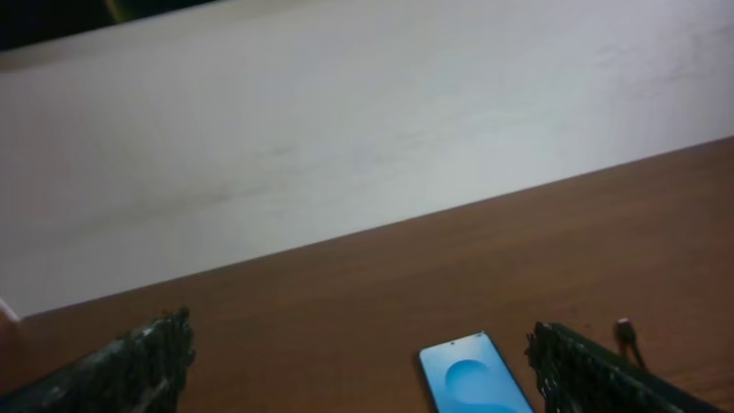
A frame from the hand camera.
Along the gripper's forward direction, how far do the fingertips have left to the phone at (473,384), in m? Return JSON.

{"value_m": 0.157}

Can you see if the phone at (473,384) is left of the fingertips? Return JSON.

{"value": false}

